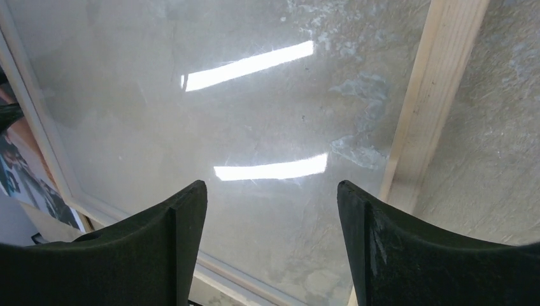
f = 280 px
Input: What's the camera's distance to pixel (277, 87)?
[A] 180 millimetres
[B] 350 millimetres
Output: A
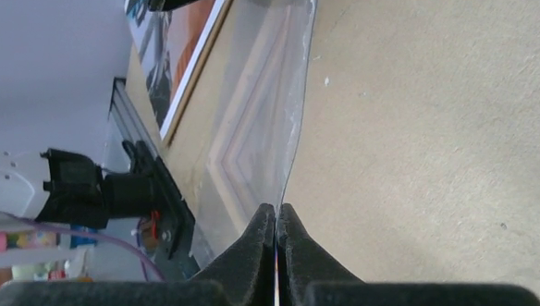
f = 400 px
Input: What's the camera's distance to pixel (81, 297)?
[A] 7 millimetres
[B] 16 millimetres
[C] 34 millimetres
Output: C
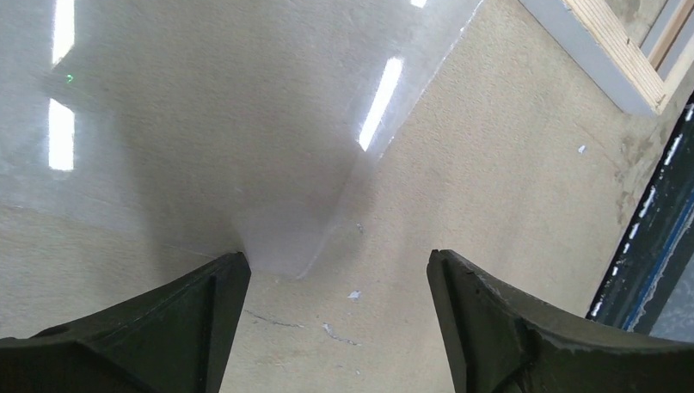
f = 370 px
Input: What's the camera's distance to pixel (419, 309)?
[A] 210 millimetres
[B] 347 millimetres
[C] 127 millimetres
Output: A
